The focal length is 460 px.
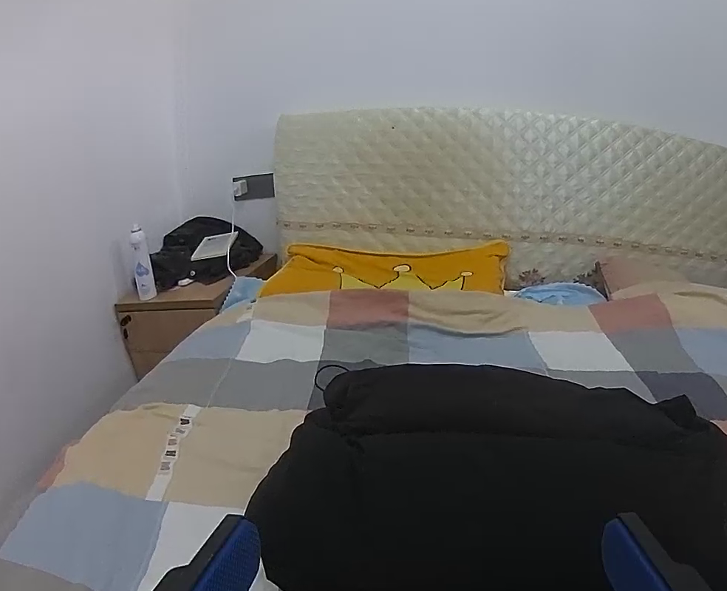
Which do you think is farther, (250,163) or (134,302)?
(250,163)

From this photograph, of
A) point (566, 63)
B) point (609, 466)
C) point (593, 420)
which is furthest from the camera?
point (566, 63)

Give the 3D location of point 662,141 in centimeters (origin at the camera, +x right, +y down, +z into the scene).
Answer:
(81.7, -49.3, 105.0)

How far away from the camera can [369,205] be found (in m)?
1.329

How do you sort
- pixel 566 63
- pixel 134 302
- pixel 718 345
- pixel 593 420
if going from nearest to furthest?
1. pixel 593 420
2. pixel 718 345
3. pixel 566 63
4. pixel 134 302

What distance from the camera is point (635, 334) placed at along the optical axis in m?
0.879

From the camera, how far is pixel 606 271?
3.698ft

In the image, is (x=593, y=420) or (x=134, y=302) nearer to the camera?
(x=593, y=420)

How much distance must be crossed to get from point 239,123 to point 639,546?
1.616m

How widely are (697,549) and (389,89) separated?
1356mm

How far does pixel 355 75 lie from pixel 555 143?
0.634 metres

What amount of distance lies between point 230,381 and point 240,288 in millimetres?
492

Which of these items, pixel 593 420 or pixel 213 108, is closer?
pixel 593 420

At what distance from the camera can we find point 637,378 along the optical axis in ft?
2.435

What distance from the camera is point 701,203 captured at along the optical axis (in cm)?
105.3

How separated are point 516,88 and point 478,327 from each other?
76.4 cm

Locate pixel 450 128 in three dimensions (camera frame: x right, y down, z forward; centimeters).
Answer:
(22.7, -48.2, 121.6)

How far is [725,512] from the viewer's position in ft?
0.995

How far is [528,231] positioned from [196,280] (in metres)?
1.002

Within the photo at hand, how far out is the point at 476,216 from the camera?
1260mm

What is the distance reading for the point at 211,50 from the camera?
1.389m

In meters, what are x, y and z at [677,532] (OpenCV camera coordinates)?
(0.279, 0.202, 0.291)

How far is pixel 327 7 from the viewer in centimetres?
125.7
